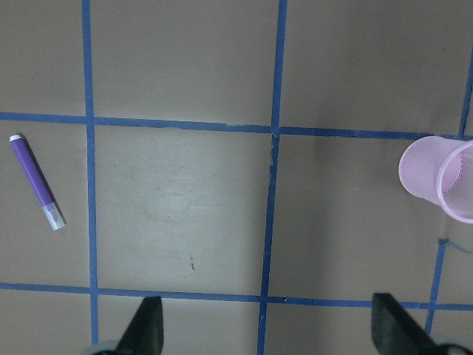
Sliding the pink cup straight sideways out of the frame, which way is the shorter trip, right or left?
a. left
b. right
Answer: b
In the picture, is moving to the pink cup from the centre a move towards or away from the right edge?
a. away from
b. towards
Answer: b
